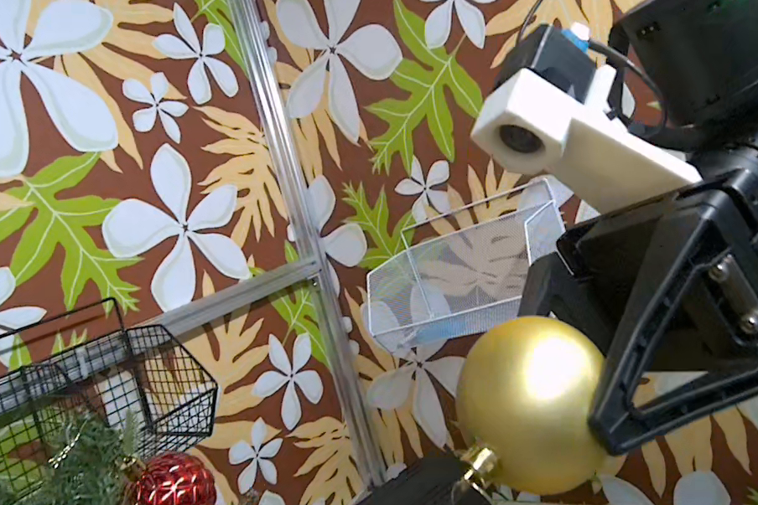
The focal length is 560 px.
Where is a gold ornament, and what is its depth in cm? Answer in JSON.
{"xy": [530, 375], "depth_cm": 18.2}
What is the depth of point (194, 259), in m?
0.813
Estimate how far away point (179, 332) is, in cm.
74.2
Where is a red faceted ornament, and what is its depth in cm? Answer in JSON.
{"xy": [172, 487], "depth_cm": 32.0}
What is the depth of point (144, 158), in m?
0.773
